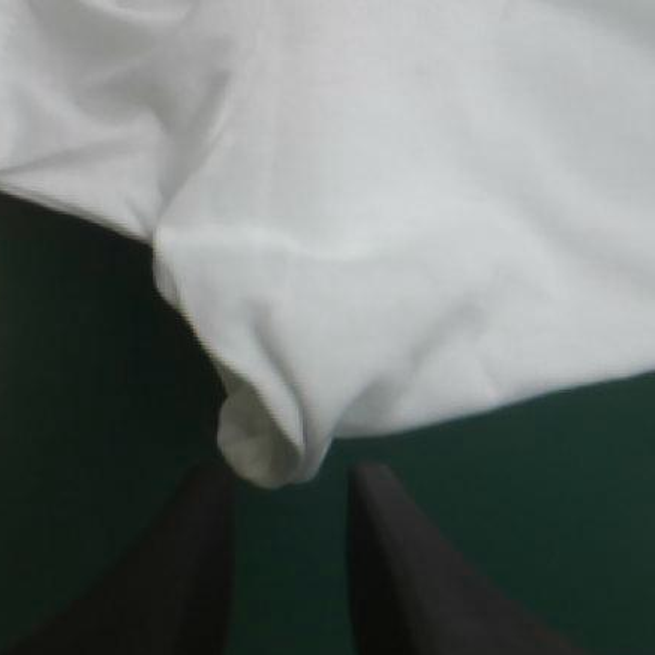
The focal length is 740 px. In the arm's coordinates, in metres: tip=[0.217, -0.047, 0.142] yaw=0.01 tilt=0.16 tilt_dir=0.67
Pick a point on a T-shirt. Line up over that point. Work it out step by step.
T-shirt: pixel (264, 436)
Spot straight below the gripper: (269, 413)
Offset right in the picture ≈ -0.001 m
Offset up in the picture ≈ -0.008 m
Picture right, in the arm's axes = (cos(yaw), sin(yaw)) = (cos(0.01), sin(0.01)) = (1.000, 0.010)
Picture up, in the arm's axes = (-sin(yaw), cos(yaw)) = (-0.010, 1.000)
Move = offset right * picture right + offset up * picture up = -0.001 * (1.000, 0.010) + (-0.008) * (-0.010, 1.000) = (-0.001, -0.008) m
Target = tip + move = (0.217, -0.047) + (-0.001, -0.008) = (0.216, -0.055) m
Distance to move = sqrt((-0.001)^2 + (-0.008)^2) = 0.008 m
Lined up to begin with (within 0.02 m)? 0.008 < 0.02, so yes
